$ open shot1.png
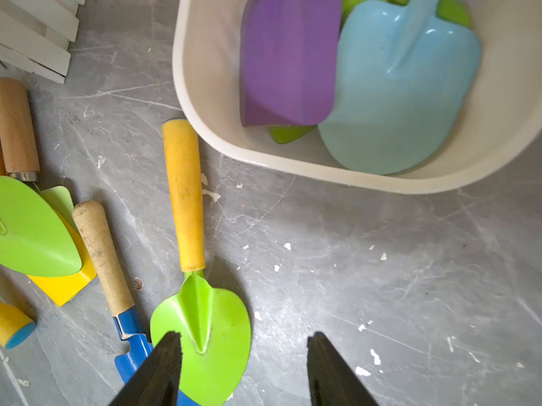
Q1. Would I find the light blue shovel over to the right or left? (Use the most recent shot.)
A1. right

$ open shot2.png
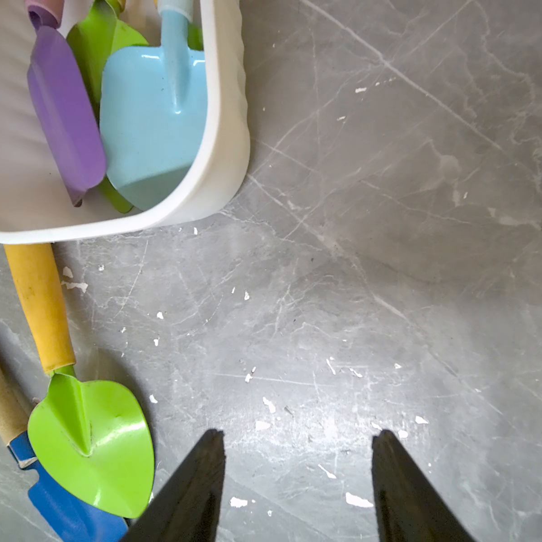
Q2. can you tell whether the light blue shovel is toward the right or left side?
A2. left

